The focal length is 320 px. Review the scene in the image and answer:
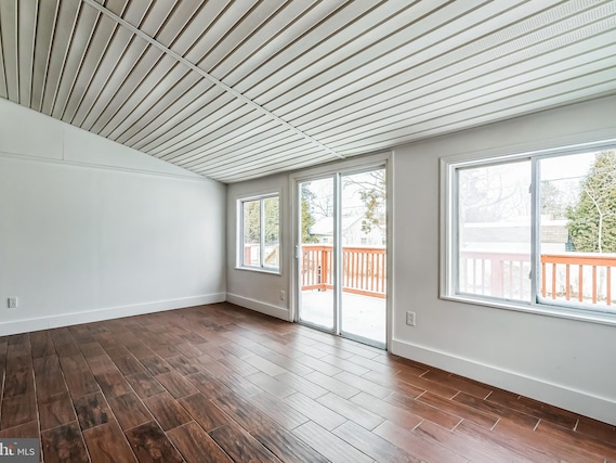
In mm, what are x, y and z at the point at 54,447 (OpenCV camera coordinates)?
(-1465, 1247, 1848)

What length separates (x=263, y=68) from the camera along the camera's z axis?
234 centimetres

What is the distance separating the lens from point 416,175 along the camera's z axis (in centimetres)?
318

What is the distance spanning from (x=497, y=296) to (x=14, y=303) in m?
5.39

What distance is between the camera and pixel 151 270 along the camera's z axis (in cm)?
502

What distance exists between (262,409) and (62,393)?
5.27 ft

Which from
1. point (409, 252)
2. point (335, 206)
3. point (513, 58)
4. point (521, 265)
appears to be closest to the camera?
point (513, 58)

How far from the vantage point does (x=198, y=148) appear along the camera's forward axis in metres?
4.25

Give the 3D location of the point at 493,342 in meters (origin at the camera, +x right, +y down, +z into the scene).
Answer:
(1.56, 0.93, 2.65)

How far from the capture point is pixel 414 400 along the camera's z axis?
238 cm

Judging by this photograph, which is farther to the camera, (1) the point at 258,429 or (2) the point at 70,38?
(2) the point at 70,38

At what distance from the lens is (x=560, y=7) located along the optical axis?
146 centimetres

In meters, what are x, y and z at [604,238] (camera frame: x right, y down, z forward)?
(2.11, 0.05, 2.24)

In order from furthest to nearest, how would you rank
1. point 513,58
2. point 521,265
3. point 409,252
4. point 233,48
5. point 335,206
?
point 335,206, point 409,252, point 521,265, point 233,48, point 513,58

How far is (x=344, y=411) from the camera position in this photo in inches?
88.2

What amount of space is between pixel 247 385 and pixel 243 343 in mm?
1055

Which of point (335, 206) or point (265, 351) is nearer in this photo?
point (265, 351)

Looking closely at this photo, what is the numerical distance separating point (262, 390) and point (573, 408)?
7.44ft

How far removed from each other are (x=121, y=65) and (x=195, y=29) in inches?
40.2

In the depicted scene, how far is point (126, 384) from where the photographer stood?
8.68ft

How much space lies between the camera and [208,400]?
2.39 m

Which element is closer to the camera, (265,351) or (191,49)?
(191,49)

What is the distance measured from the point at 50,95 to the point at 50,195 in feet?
4.33
